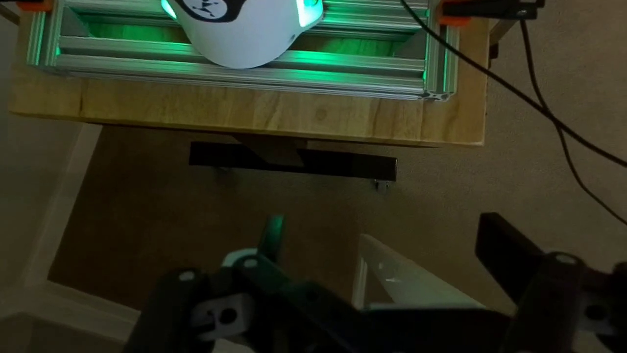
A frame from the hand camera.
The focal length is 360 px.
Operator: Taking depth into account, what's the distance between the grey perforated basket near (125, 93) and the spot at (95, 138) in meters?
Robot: Not found
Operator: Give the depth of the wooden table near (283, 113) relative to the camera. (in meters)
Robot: ~0.454 m
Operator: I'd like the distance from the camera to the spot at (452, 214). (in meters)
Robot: ~1.164 m
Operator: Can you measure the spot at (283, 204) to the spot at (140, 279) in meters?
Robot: ~0.528 m
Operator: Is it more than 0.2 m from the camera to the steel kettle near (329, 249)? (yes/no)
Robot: Not in view
